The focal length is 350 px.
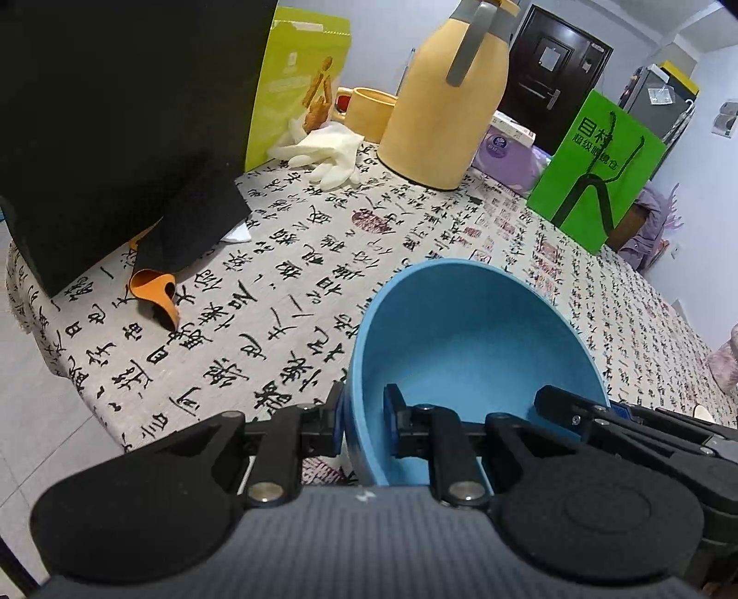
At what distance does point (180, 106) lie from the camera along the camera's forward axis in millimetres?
218

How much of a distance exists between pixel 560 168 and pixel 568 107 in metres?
4.434

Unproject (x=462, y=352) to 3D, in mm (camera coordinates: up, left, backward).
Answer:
(-26, -55, -191)

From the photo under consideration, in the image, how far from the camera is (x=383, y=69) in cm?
240.3

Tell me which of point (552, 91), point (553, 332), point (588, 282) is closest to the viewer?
point (553, 332)

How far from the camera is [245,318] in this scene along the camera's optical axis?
243 millimetres

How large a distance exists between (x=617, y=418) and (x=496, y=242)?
1.199 feet

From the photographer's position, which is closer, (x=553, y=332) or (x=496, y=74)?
(x=553, y=332)

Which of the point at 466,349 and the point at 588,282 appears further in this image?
the point at 588,282

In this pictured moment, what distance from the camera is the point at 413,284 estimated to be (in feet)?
0.529

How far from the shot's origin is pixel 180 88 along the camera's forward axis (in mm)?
206

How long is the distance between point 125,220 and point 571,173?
0.670 meters

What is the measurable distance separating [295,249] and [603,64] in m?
5.048

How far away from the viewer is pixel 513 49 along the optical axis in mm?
3344

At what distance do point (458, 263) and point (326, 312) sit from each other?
0.428 ft

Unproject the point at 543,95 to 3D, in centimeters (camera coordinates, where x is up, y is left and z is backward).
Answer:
(284.2, -236.0, -353.5)

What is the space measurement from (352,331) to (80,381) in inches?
8.17

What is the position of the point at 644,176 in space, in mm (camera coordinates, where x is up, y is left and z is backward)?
(237, -502, -439)

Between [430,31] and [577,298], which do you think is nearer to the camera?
[577,298]

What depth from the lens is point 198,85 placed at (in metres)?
0.220

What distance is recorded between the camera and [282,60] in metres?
0.300

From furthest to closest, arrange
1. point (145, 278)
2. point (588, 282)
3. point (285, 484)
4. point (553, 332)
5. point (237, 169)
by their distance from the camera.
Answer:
point (588, 282) → point (237, 169) → point (145, 278) → point (553, 332) → point (285, 484)

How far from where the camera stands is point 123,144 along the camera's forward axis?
190 mm
